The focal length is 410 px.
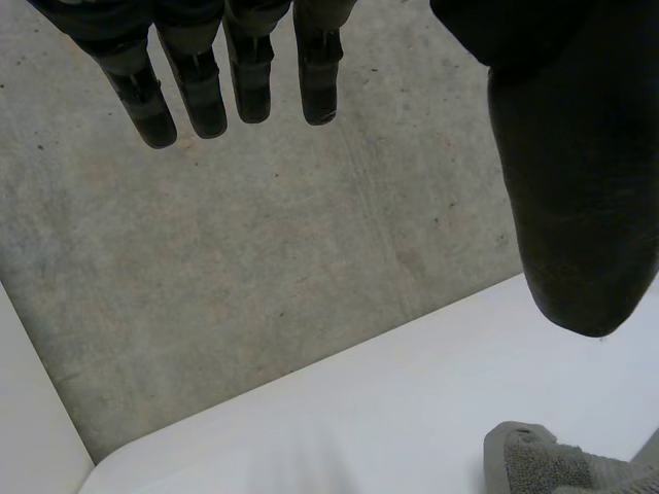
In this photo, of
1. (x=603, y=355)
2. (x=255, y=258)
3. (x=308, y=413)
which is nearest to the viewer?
(x=603, y=355)

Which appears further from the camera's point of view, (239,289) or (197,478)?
(239,289)

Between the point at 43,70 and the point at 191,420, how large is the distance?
0.570m

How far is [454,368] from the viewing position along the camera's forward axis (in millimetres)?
520

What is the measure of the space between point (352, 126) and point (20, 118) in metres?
0.493

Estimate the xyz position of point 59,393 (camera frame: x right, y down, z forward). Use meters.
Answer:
(-0.421, 0.223, 0.622)

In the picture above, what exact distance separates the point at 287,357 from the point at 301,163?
0.326 m

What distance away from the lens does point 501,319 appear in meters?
0.605

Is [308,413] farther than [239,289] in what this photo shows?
No

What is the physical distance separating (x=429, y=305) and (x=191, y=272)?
16.27 inches

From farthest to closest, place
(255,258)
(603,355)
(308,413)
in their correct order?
(255,258) > (308,413) > (603,355)

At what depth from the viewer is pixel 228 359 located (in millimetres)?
666

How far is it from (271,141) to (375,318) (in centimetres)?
34.6

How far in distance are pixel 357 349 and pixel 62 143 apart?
55.5 cm

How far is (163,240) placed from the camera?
629 millimetres

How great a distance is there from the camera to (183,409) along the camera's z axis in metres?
0.659

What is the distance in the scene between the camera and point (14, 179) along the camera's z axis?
584mm

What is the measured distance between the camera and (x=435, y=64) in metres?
0.683

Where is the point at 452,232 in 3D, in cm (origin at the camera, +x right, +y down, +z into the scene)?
(21.7, -3.3, 72.0)

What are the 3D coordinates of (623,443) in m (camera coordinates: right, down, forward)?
(0.233, 0.153, 0.319)

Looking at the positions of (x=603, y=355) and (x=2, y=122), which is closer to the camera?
(x=603, y=355)

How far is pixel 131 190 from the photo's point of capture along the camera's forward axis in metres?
0.613

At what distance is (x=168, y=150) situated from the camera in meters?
0.617
